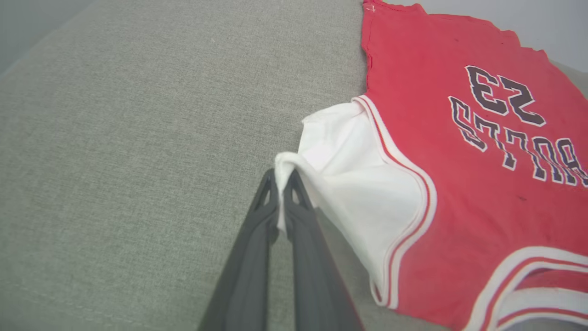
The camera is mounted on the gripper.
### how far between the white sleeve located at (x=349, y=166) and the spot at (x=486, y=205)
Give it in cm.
12.1

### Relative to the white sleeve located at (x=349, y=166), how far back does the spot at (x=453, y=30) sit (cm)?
18.3

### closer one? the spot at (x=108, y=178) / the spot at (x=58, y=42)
spot at (x=108, y=178)

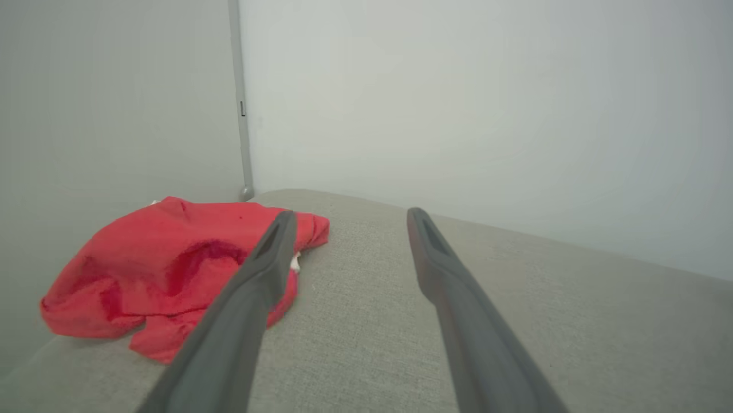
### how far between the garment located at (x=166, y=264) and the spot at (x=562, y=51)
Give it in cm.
67.4

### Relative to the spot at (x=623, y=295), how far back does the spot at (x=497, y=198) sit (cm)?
29.3

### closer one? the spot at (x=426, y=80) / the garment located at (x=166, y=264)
garment located at (x=166, y=264)

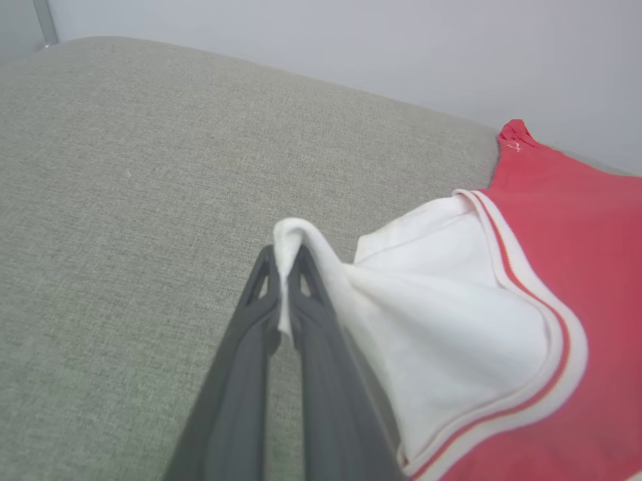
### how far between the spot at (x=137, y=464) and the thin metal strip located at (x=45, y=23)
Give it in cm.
72.2

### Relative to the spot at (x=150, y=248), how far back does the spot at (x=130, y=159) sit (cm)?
3.8

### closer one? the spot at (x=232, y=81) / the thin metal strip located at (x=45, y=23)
spot at (x=232, y=81)

